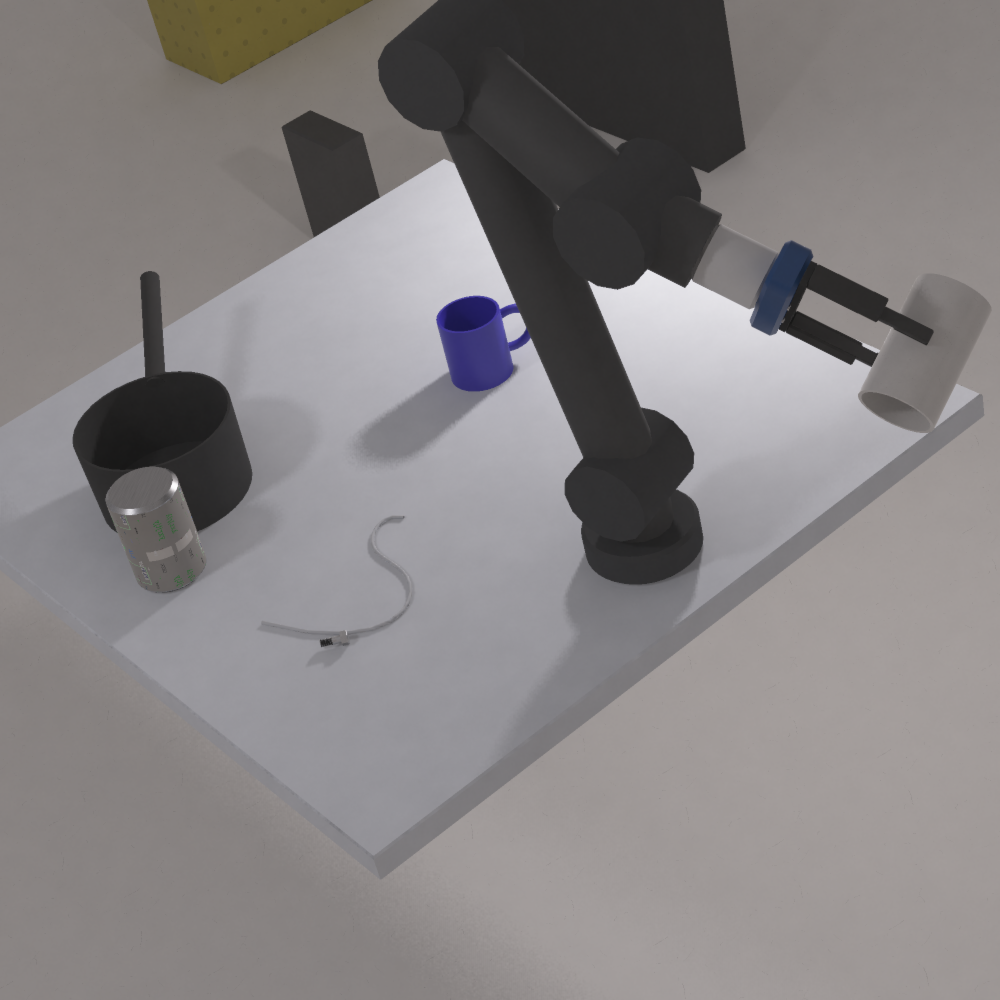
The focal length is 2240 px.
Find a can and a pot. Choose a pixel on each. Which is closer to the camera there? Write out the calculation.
Can: at (156, 529), depth ≈ 220.2 cm
Pot: at (166, 429), depth ≈ 243.5 cm
Depths: 220.2 < 243.5
Answer: can
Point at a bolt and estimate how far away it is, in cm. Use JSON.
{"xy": [336, 639], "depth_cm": 213.2}
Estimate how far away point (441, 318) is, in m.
2.412
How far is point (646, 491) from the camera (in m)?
2.055
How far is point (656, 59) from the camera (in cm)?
422.9
